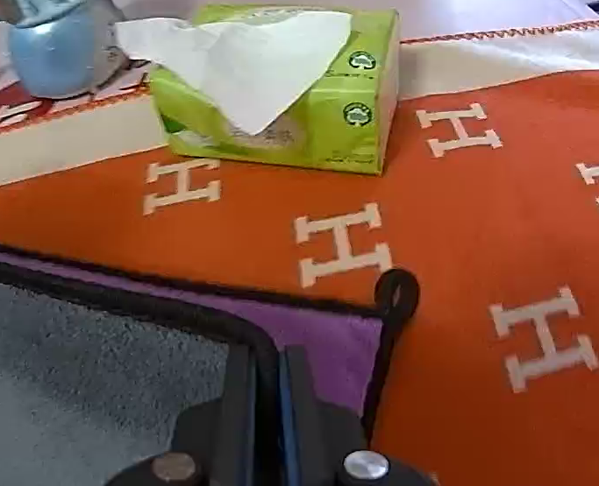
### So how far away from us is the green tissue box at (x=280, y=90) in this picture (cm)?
25.8 centimetres

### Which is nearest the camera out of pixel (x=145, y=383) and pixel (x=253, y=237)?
pixel (x=145, y=383)

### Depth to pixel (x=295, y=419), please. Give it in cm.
9.3 centimetres

